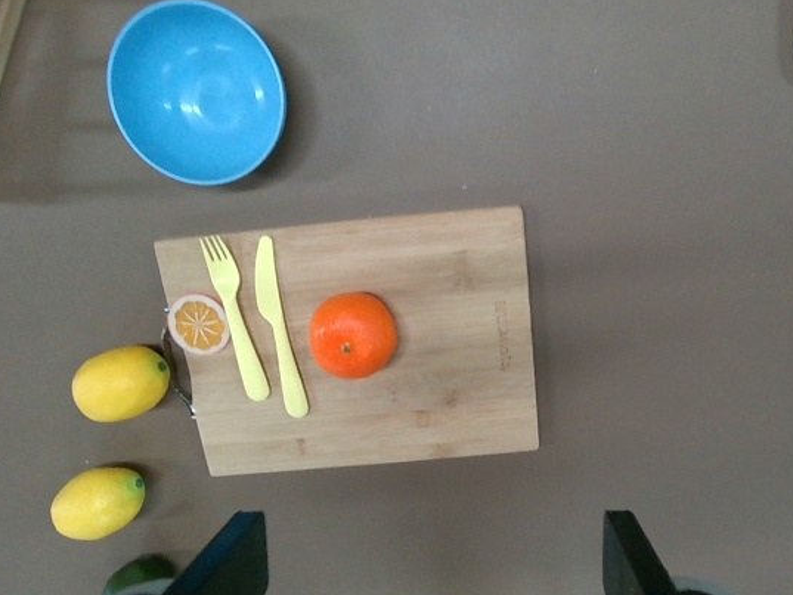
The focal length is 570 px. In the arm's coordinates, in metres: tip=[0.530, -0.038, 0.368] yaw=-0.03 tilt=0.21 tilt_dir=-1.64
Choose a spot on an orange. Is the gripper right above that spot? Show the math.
Orange: pixel (352, 334)
Where the gripper would land: (464, 255)
Offset right in the image ≈ -0.091 m
Offset up in the image ≈ -0.052 m
Image right, in the arm's axes = (cos(yaw), sin(yaw)) = (cos(-0.03), sin(-0.03)) = (1.000, -0.030)
Image up, in the arm's axes = (-sin(yaw), cos(yaw)) = (0.030, 1.000)
Move = offset right × image right + offset up × image up = -0.091 × (1.000, -0.030) + (-0.052) × (0.030, 1.000) = (-0.093, -0.049) m
Goal = tip + move = (0.530, -0.038) + (-0.093, -0.049) = (0.437, -0.087) m
Length of the move = √((-0.093)² + (-0.049)²) = 0.105 m
Lined up (within 0.02 m)? 0.105 ≥ 0.02, so no
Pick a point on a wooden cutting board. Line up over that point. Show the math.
Wooden cutting board: pixel (437, 272)
Where the gripper would land: (464, 255)
Offset right in the image ≈ -0.024 m
Offset up in the image ≈ -0.015 m
Image right, in the arm's axes = (cos(yaw), sin(yaw)) = (cos(-0.03), sin(-0.03)) = (1.000, -0.030)
Image up, in the arm's axes = (-sin(yaw), cos(yaw)) = (0.030, 1.000)
Move = offset right × image right + offset up × image up = -0.024 × (1.000, -0.030) + (-0.015) × (0.030, 1.000) = (-0.024, -0.014) m
Goal = tip + move = (0.530, -0.038) + (-0.024, -0.014) = (0.506, -0.052) m
Length of the move = √((-0.024)² + (-0.014)²) = 0.028 m
Lined up before the move (within 0.02 m)? 0.028 ≥ 0.02, so no
